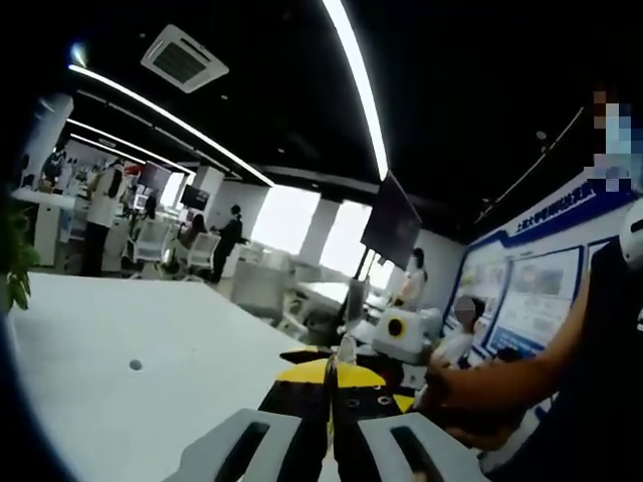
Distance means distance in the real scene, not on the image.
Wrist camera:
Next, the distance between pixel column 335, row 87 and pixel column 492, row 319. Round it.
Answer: 320cm
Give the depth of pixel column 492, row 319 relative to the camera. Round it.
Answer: 188cm
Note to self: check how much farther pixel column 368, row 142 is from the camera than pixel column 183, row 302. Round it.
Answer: 199cm
